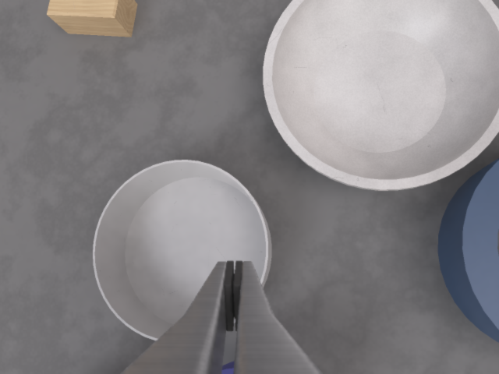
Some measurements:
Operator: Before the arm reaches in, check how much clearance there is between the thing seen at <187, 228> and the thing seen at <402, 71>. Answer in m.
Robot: ~0.03 meters
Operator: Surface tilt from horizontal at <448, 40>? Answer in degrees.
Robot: ~40°
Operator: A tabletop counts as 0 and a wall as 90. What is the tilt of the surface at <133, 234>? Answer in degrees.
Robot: ~0°
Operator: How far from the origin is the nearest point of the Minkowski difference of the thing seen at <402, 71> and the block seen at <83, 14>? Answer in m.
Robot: ~0.10 meters
